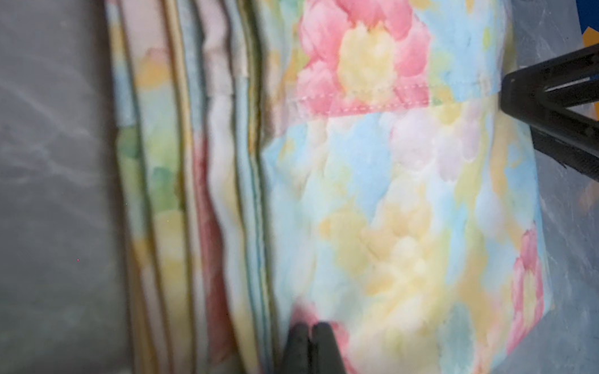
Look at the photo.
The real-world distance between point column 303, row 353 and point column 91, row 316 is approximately 4.2 centimetres.
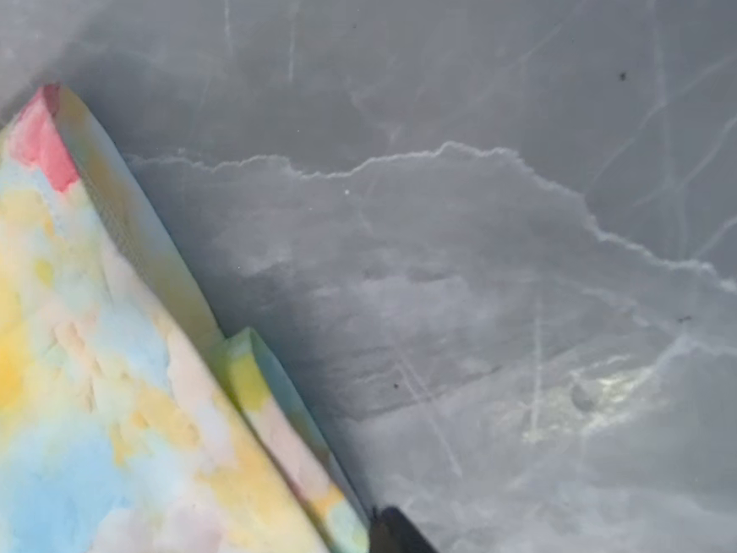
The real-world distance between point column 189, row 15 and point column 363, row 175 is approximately 6.0 centimetres.
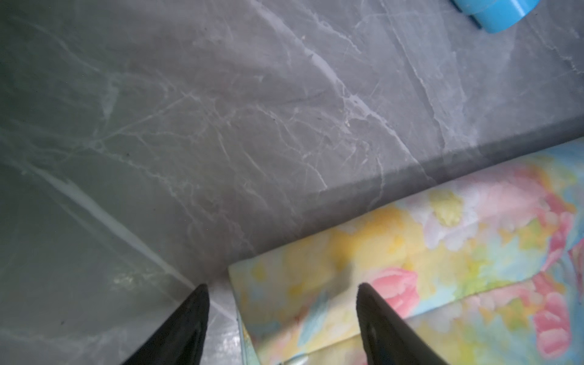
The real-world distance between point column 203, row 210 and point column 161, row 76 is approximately 6.3 centimetres.
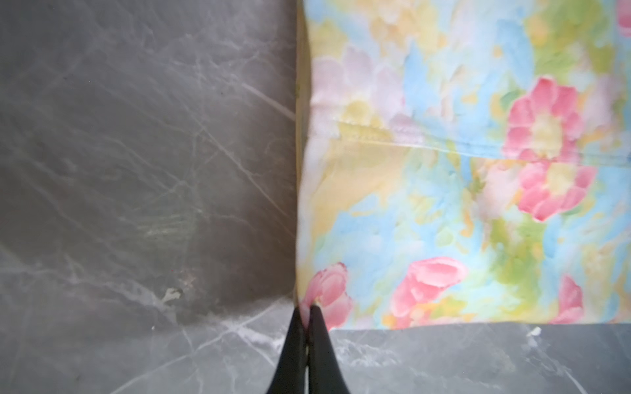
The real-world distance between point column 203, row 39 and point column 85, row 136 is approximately 5.5 centimetres.
